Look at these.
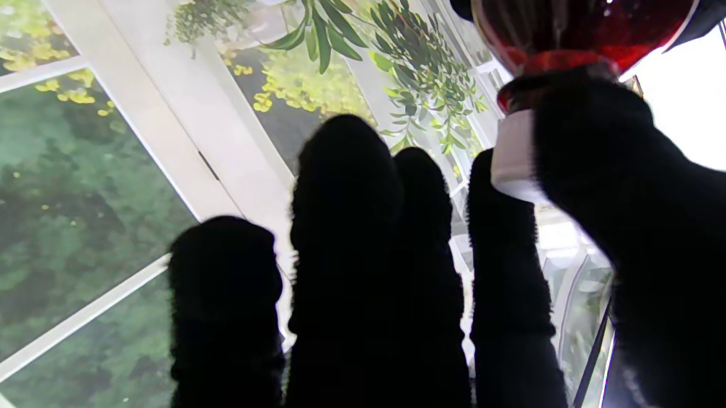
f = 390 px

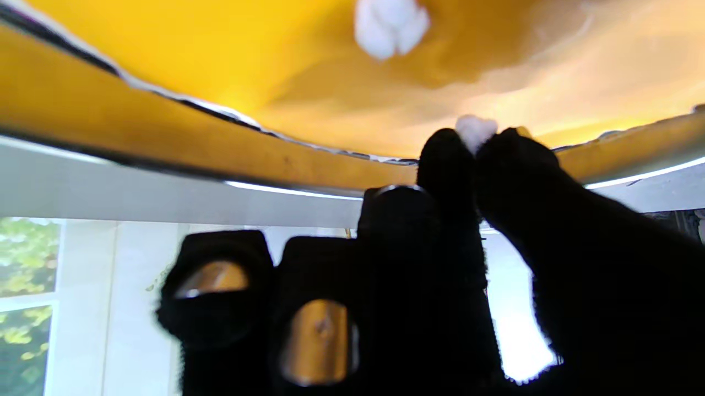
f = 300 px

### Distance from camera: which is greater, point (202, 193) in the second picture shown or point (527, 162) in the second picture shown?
point (202, 193) in the second picture shown

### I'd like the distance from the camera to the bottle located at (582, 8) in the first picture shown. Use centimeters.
8.6 cm

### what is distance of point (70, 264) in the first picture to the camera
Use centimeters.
38.5 cm

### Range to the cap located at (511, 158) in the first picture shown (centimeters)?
9.0 cm

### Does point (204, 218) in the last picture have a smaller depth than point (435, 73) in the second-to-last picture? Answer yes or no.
yes

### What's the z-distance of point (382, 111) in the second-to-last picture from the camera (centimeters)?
67.0 cm

